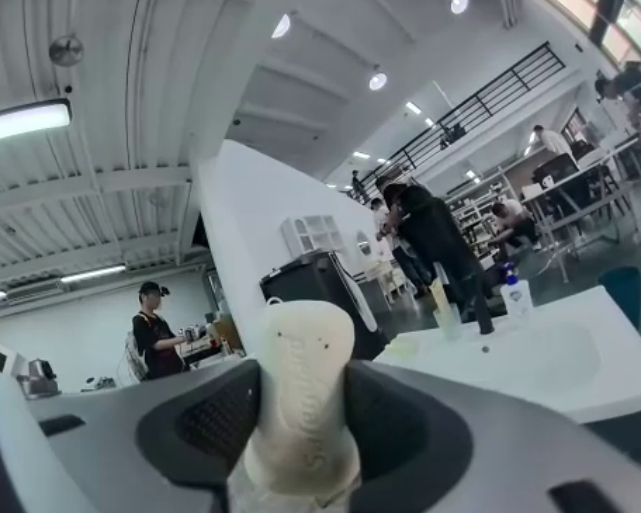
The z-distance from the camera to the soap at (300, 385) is 0.09 meters.
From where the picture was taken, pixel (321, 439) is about 0.08 meters away.
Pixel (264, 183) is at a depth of 3.23 meters.
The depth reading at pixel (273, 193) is 3.25 meters.
